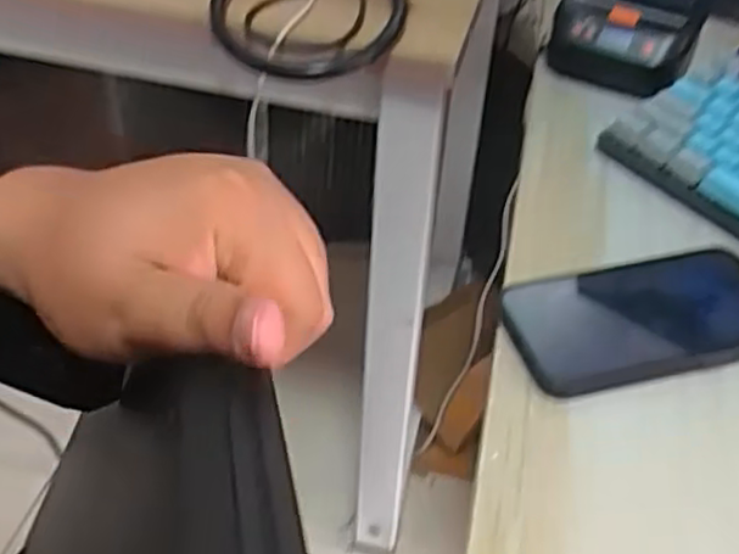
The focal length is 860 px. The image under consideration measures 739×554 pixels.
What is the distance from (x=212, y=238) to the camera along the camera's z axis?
0.868 ft

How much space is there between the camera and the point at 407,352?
0.89 meters

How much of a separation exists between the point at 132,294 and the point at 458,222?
109.6 cm

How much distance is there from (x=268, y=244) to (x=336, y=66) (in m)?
0.38

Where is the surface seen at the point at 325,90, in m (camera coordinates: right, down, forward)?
(-0.034, -0.144, 0.655)

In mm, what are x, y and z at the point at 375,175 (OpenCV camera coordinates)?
(5, -89, 752)

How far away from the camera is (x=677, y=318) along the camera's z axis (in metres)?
0.43

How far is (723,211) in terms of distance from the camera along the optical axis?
50.6cm

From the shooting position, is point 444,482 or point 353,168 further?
point 444,482

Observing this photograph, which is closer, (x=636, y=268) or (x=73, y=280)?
(x=73, y=280)

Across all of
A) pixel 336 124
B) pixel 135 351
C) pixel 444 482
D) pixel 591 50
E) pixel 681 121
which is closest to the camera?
pixel 135 351

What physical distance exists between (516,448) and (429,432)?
0.78 m

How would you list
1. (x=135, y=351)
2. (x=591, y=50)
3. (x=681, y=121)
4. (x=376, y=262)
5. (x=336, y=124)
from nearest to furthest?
1. (x=135, y=351)
2. (x=681, y=121)
3. (x=591, y=50)
4. (x=336, y=124)
5. (x=376, y=262)

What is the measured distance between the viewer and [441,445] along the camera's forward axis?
116.4 cm

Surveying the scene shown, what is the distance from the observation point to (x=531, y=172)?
60.4 cm

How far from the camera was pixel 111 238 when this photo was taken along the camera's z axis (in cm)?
26.6

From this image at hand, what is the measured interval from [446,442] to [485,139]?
1.616 ft

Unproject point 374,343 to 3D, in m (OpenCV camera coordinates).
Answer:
(0.005, 0.070, 0.901)

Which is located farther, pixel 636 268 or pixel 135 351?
pixel 636 268

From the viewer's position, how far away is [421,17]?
0.70 meters

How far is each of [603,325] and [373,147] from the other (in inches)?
13.68

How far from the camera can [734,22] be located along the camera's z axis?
0.71 m

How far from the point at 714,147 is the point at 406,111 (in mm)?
247
